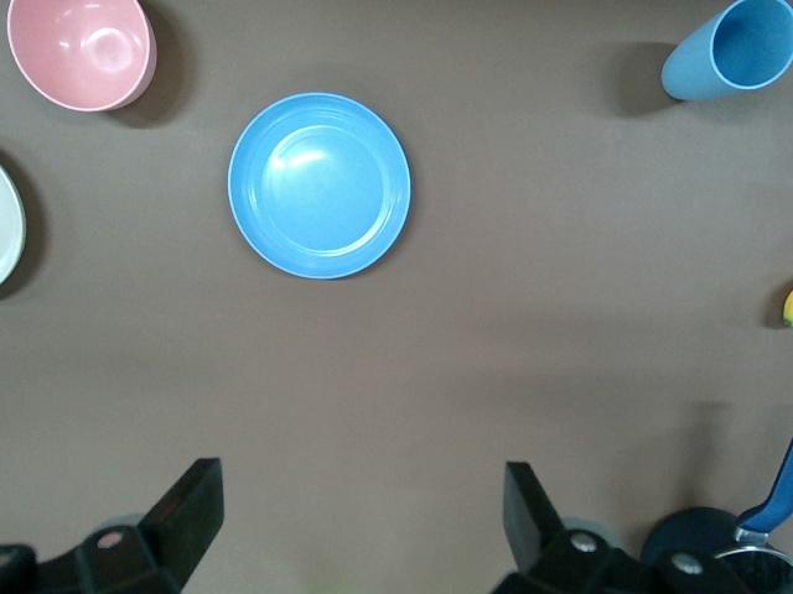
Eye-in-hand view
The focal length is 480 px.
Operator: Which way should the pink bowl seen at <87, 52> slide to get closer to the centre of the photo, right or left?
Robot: right
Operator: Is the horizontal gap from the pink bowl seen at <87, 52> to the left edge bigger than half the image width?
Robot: no
